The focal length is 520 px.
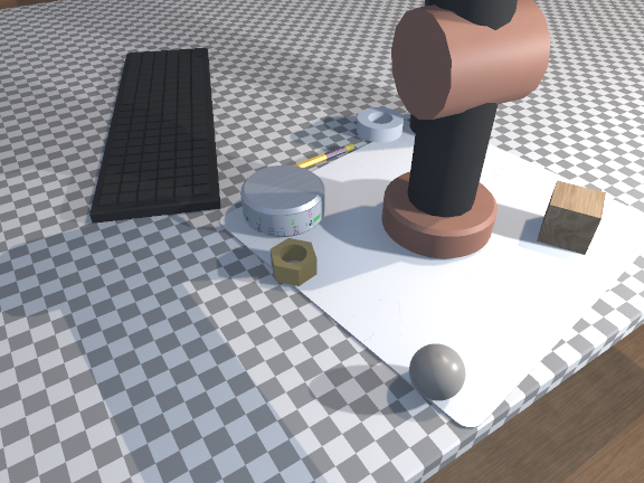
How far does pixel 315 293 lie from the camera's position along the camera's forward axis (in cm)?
45.7

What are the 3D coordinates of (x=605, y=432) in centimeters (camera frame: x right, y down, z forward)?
(70.5, 47.4, 128.2)

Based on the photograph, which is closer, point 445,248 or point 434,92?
point 434,92

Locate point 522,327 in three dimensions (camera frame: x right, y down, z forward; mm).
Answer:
(167, 71, 428)

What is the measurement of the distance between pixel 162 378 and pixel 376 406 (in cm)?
16.2

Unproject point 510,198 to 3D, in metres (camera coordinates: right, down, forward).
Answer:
(0.207, -0.047, 0.564)

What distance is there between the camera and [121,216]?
20.93 inches

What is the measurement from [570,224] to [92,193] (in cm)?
49.7

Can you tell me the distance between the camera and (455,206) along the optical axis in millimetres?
475

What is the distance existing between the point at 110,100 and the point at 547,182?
0.600 meters

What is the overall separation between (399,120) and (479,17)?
0.291 m

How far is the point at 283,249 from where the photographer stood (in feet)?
1.554

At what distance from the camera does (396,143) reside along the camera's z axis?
2.136 ft

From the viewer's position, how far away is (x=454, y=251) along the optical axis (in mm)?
480

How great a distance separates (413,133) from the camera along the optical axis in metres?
0.670

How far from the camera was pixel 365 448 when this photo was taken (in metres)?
0.352

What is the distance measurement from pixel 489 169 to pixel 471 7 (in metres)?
0.271

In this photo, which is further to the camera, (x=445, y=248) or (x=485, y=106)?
(x=445, y=248)

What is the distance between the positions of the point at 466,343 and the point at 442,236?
102mm

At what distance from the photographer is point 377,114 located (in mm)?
677
